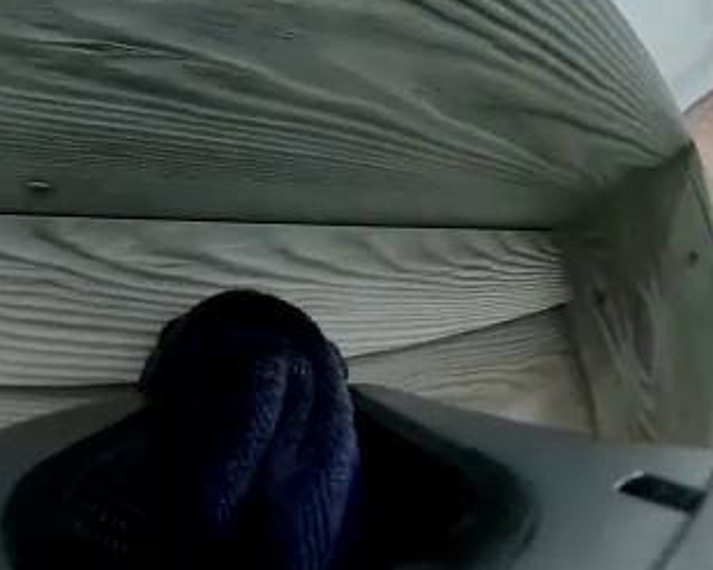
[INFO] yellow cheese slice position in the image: not in the image
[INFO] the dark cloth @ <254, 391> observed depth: 3.2 inches
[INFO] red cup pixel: not found
